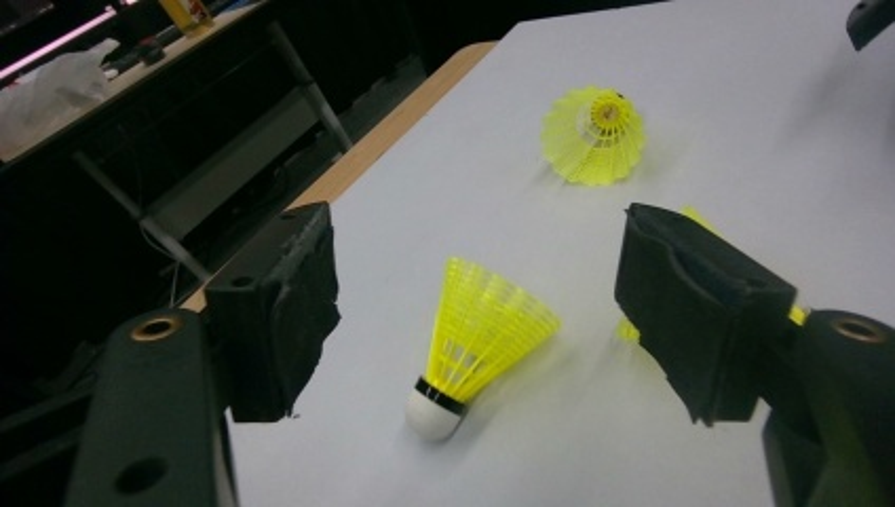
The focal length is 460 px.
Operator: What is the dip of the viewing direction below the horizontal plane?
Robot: 40°
